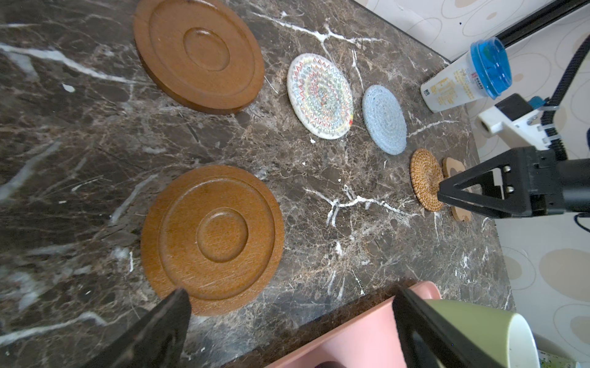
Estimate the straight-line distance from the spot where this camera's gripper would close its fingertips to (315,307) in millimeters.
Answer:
135

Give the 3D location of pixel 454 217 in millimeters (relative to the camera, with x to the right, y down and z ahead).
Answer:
(313, 60, 400)

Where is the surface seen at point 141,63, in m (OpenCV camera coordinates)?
(-0.122, -0.091, 0.167)

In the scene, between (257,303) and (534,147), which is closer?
(257,303)

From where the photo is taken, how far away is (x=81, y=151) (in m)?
0.139

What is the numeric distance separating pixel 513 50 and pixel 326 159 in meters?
0.661

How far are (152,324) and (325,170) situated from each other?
20.8cm

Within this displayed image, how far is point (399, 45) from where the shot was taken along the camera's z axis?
1.348 ft

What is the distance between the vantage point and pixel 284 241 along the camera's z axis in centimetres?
20.4

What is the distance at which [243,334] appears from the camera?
6.75 inches

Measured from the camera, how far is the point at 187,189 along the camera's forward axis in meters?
0.158

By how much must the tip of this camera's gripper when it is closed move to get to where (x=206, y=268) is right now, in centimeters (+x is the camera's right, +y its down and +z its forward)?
(-6.5, 0.9, 6.3)

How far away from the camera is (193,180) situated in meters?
0.161

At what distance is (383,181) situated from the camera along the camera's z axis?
305 millimetres

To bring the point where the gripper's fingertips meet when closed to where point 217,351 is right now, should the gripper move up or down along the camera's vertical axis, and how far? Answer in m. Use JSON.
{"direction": "down", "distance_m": 0.070}

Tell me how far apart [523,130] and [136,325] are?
39.7cm

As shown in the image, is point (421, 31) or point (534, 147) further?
point (421, 31)

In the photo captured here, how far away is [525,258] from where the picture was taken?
1.710 feet

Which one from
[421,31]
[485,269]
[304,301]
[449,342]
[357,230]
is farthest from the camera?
[421,31]

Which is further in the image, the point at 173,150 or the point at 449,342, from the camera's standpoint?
the point at 173,150

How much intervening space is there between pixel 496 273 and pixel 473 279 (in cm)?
12.1

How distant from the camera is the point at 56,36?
142mm

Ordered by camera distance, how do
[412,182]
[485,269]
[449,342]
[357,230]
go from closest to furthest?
1. [449,342]
2. [357,230]
3. [412,182]
4. [485,269]

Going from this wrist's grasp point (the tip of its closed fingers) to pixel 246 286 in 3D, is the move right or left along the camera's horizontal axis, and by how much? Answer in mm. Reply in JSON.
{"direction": "left", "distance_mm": 37}

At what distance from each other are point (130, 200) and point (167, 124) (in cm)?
6.2

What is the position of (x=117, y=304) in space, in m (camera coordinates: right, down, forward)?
(-0.115, 0.074, 0.135)

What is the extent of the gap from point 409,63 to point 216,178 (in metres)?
0.449
